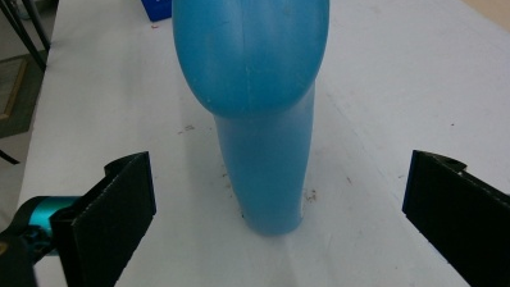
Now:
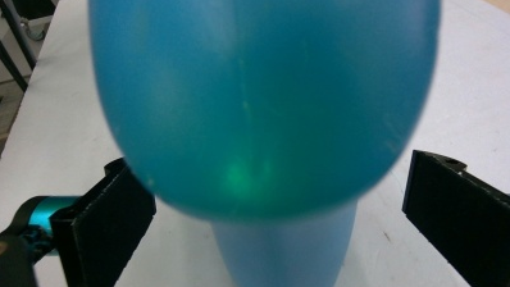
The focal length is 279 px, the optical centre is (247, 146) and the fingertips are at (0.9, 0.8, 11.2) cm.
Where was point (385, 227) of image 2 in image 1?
[347, 173]
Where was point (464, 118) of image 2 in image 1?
[416, 91]
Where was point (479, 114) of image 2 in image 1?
[428, 88]
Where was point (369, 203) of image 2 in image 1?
[335, 156]
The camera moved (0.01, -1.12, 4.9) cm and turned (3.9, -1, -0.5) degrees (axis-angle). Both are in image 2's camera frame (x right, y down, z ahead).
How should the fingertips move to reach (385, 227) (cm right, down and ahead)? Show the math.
In image 1: (347, 173)
Lens distortion: small
Corrected for the turn = (347, 173) rotated by (-3.9, 1, 0.5) degrees = (353, 193)
Parallax in y = 193 - 227 = -34 px
Pixels from centre = 193 - 146 = 47 px
Depth = (focal length * move down - pixels from centre * move ahead) / parallax = (279 * (-1.12) - 47 * 4.9) / (-34) = (-312.48 - 230.3) / (-34) = -542.78 / (-34) = 16.0 cm
Right of the camera = (x - centre x) * depth / focal length = (385 - 247) * 16.0 / 279 = 7.9 cm
Down from the camera = (y - centre y) * depth / focal length = (227 - 146) * 16.0 / 279 = 4.6 cm
From the fingertips = (right, down, depth) - fingertips = (7.9, 4.6, 16.0) - (0.9, 0.8, 11.2) = (7.0, 3.8, 4.8) cm
Between the fingers? no
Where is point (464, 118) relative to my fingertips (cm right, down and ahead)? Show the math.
In image 1: (416, 91)
Lens distortion: small
Corrected for the turn = (416, 91) rotated by (-3.9, 1, 0.5) degrees = (421, 112)
Parallax in x = 421 - 464 = -43 px
Pixels from centre = 421 - 247 = 174 px
Depth = (focal length * move right - pixels from centre * move ahead) / parallax = (279 * 0.01 - 174 * 4.9) / (-43) = (2.79 - 852.6) / (-43) = -849.81 / (-43) = 19.8 cm
Right of the camera ≈ 15.6 cm
Down from the camera ≈ -2.0 cm
From the fingertips = (right, down, depth) - fingertips = (15.6, -2.0, 19.8) - (0.9, 0.8, 11.2) = (14.7, -2.8, 8.6) cm
Between the fingers? no
